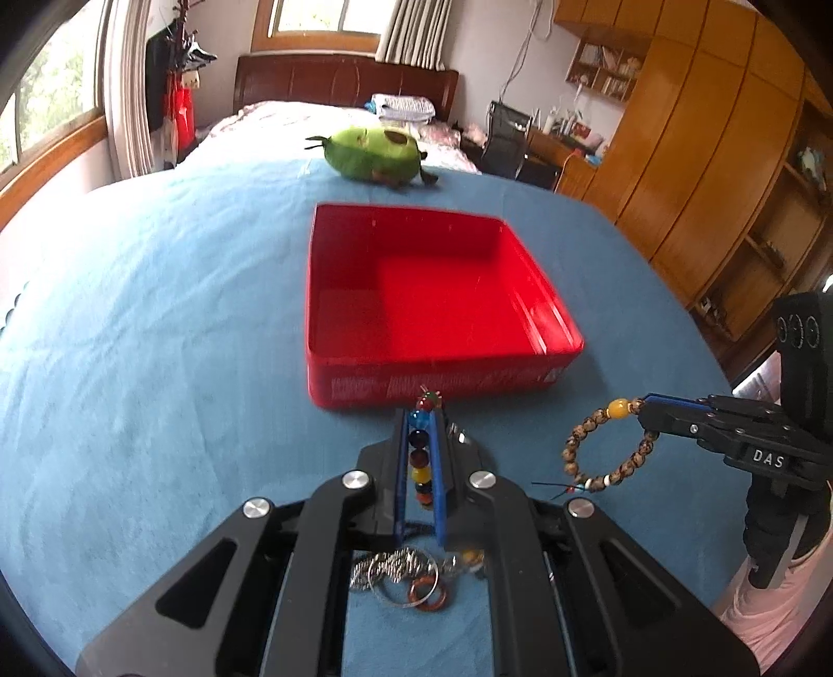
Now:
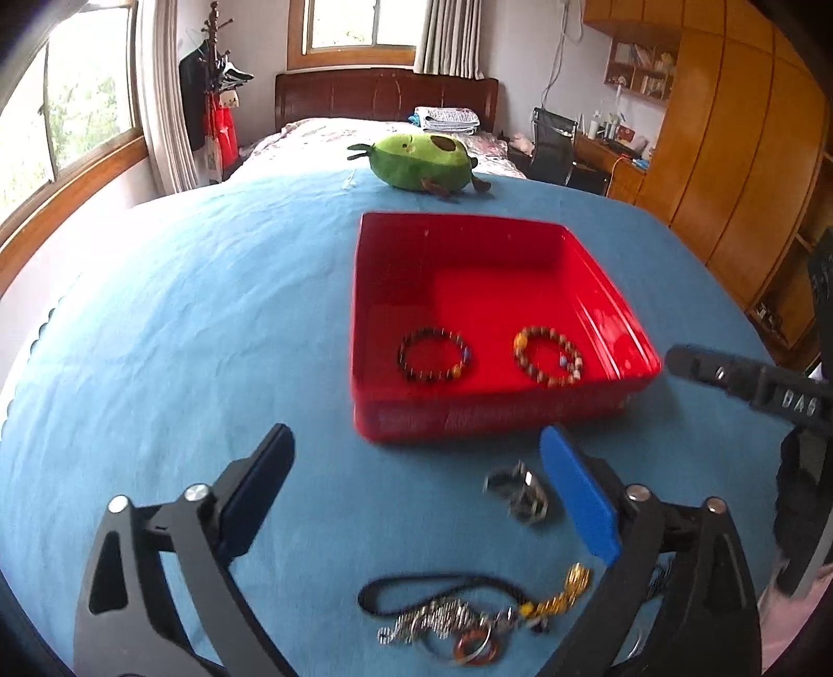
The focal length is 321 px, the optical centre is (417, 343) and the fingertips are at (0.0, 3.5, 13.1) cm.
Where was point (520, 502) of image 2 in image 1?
[456, 458]
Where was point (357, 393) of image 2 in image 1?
[311, 365]
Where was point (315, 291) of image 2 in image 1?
[272, 274]
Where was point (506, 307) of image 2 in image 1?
[446, 291]
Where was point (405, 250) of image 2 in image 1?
[354, 238]
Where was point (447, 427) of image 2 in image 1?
[389, 394]
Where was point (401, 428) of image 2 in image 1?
[350, 395]
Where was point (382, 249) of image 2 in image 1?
[333, 238]
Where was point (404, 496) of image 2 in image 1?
[354, 454]
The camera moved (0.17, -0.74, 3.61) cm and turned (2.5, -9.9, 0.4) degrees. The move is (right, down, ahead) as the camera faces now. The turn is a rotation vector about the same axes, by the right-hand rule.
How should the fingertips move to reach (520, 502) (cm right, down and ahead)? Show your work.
In image 1: (456, 458)
Lens distortion: too large to triangulate
Estimated depth: about 19.2 cm
Right of the camera: about 7.1 cm
Down from the camera: about 10.9 cm
From the fingertips = (right, down, depth) - fingertips = (7.1, 10.9, 19.2) - (0.0, 3.5, 13.1) = (7.1, 7.4, 6.1) cm
Is that point where the fingertips would close? no
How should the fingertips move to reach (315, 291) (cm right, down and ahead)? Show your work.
In image 1: (272, 274)
Lens distortion: too large to triangulate
Estimated depth: about 33.1 cm
Right of the camera: about -10.9 cm
Down from the camera: about -5.5 cm
From the fingertips = (right, down, depth) - fingertips = (-10.9, -5.5, 33.1) - (0.0, 3.5, 13.1) = (-10.9, -9.0, 20.0) cm
Is that point where the fingertips would close? no
